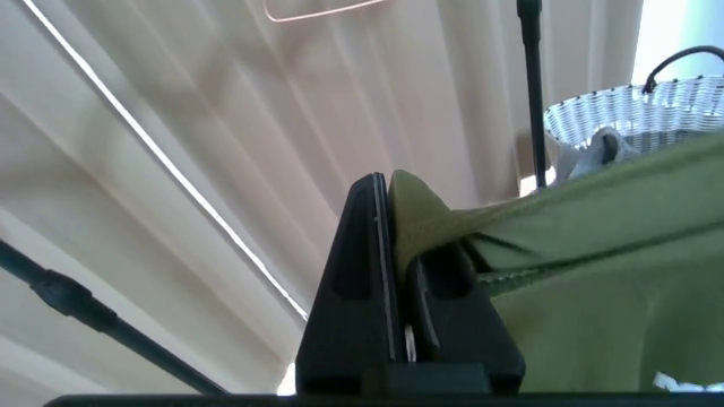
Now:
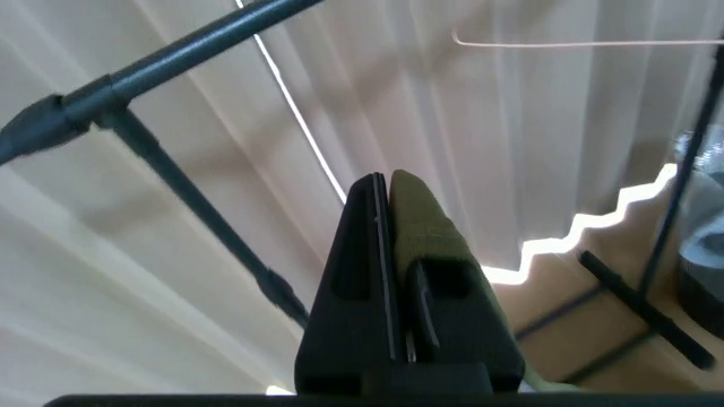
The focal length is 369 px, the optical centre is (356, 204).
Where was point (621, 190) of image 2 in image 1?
[518, 179]
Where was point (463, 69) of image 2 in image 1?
[313, 61]
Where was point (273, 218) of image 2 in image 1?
[130, 238]
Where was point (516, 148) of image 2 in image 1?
[396, 142]
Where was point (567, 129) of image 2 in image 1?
[444, 119]
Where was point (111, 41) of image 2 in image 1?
out of view
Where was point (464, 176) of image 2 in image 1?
[347, 176]
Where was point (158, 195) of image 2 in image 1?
out of view
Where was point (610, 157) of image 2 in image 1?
[497, 146]
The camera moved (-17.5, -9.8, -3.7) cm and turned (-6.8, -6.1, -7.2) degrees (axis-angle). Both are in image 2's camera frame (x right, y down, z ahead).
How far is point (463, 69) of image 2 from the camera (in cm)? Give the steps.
Same point in image 1: (313, 61)
Lens distortion: small
Corrected for the turn = (313, 61) rotated by (6.8, 6.1, 7.2) degrees = (373, 7)
Shift in x = 373 - 463 = -90 px
Pixels from centre = 373 - 356 = 17 px
Depth = (focal length * move right - pixels from centre * move ahead) / shift = (369 * (-17.5) - 17 * (-3.7)) / (-90) = (-6457.5 - (-62.9)) / (-90) = -6394.6 / (-90) = 71.1 cm
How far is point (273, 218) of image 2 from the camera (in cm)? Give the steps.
Same point in image 1: (130, 238)
Lens distortion: small
Corrected for the turn = (130, 238) rotated by (6.8, 6.1, 7.2) degrees = (181, 169)
Shift in x = 181 - 273 = -92 px
Pixels from centre = 181 - 356 = -175 px
Depth = (focal length * move right - pixels from centre * move ahead) / shift = (369 * (-17.5) - (-175) * (-3.7)) / (-92) = (-6457.5 - 647.5) / (-92) = -7105 / (-92) = 77.2 cm
